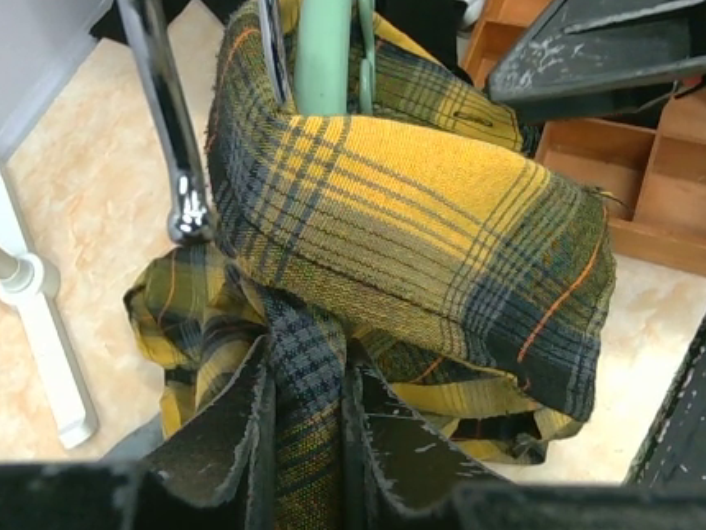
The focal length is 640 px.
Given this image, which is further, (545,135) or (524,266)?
(545,135)

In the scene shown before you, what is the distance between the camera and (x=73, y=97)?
2.415 feet

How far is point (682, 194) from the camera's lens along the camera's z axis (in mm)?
548

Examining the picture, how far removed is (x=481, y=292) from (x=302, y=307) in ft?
0.109

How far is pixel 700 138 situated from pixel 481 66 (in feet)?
0.669

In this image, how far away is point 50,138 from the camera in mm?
720

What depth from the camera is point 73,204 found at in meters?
0.678

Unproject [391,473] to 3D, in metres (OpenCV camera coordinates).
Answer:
(0.004, 0.024, 0.075)

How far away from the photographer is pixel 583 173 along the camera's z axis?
0.573m

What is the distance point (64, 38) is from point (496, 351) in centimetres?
80.0

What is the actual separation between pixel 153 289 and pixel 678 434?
443 mm

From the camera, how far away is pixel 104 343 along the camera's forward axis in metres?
0.607

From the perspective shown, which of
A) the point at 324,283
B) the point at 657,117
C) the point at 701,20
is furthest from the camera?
the point at 657,117

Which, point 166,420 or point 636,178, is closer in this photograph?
point 166,420

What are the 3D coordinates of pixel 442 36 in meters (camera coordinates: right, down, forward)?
(0.064, -0.165, 0.469)

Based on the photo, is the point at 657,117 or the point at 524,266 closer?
the point at 524,266

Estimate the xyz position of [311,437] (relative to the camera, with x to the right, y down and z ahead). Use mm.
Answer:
(-7, 30, 112)

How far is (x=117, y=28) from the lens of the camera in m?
0.759

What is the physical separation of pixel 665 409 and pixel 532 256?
17.33 inches

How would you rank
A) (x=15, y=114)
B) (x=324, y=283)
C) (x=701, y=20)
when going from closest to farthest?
(x=324, y=283) < (x=701, y=20) < (x=15, y=114)

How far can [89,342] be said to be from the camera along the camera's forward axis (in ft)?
2.006

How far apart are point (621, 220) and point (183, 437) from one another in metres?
0.485

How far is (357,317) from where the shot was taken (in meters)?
0.113
